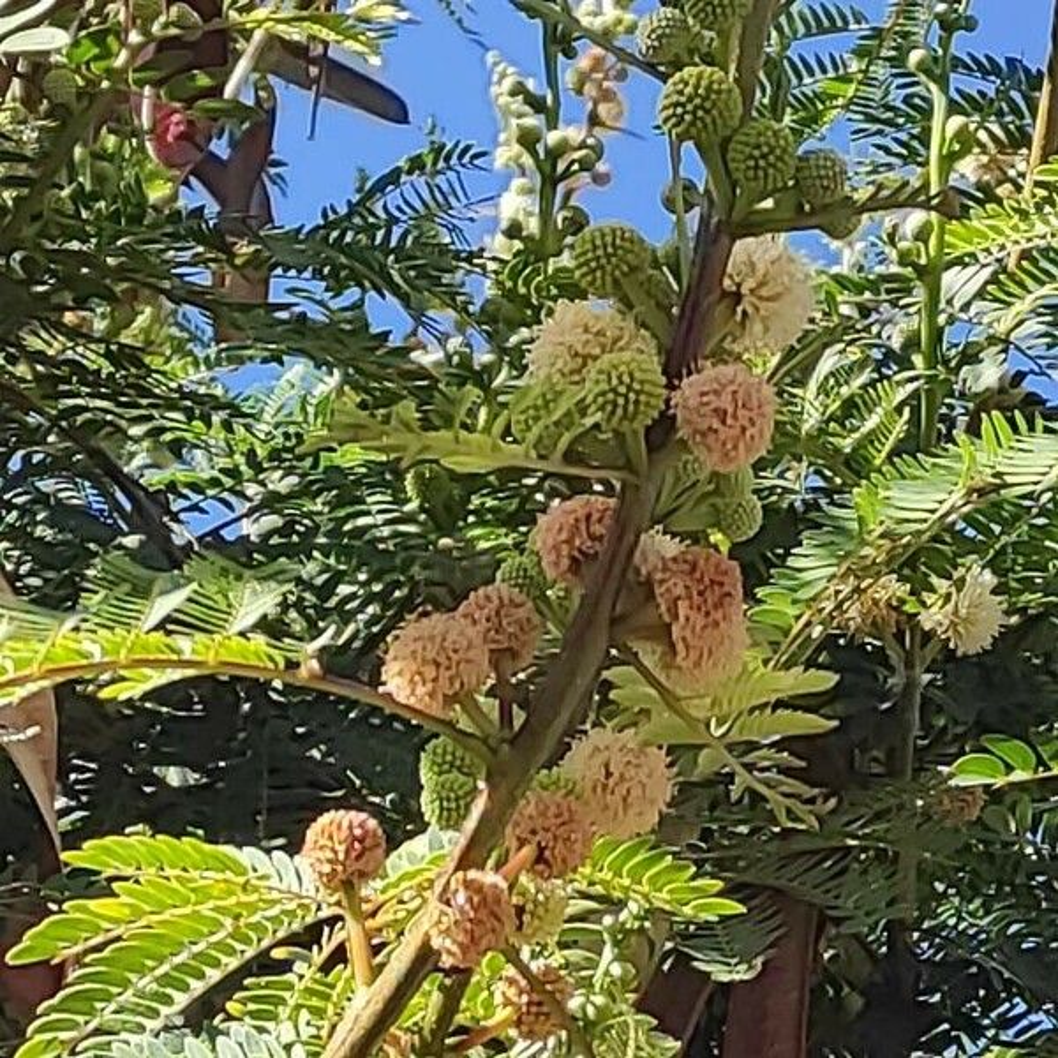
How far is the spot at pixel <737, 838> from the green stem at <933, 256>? approximately 16 centimeters
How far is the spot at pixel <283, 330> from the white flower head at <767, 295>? approximately 22 centimeters
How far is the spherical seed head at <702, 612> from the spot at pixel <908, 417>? approximately 29 centimeters
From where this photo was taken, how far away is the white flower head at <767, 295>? approximately 54 centimeters
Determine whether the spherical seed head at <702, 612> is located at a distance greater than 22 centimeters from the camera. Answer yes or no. yes
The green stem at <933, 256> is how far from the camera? approximately 76 centimeters
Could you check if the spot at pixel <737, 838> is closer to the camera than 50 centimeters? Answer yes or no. no
